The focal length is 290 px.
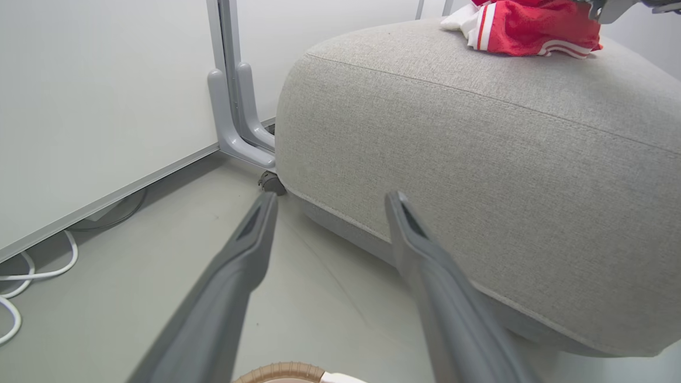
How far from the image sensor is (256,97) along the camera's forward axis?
0.732 metres

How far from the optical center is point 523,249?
302mm

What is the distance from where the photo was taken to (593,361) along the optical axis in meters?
0.406

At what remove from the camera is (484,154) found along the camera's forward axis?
0.934 feet

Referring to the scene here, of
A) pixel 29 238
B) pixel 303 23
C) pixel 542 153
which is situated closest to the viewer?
pixel 542 153

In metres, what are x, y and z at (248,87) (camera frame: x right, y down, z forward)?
(-0.222, -0.253, 0.678)

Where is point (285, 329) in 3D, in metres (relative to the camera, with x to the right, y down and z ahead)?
(-0.081, 0.204, 0.428)

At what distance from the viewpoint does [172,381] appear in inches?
2.00

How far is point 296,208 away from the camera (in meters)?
0.626

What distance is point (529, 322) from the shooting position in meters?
0.352

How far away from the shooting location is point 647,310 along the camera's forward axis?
0.259 m

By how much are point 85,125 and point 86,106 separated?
0.030 meters

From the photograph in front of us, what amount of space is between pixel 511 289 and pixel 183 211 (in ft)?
1.939

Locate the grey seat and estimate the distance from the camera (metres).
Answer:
(491,154), 0.281 metres

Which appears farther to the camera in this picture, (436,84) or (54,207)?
(54,207)

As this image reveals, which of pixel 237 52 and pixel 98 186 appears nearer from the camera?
pixel 98 186

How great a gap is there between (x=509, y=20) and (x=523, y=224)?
0.234 metres

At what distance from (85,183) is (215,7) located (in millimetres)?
397
